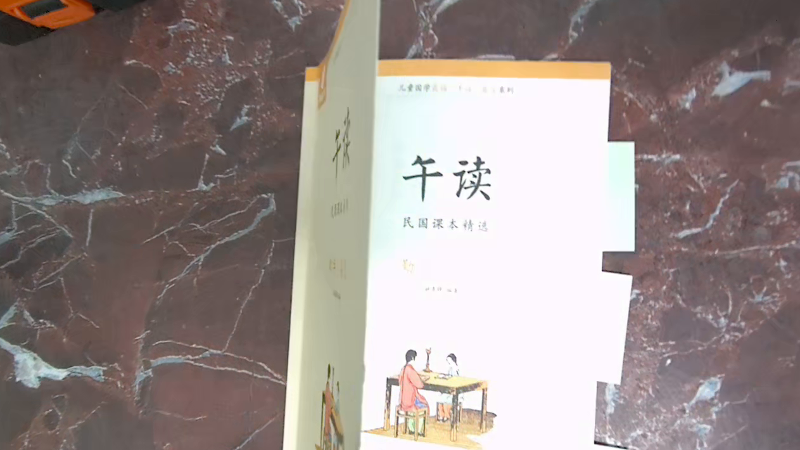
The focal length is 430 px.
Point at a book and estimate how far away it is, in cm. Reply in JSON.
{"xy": [467, 192], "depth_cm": 22.8}
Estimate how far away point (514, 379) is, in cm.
22.2
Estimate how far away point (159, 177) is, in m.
0.26
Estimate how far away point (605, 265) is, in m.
0.22
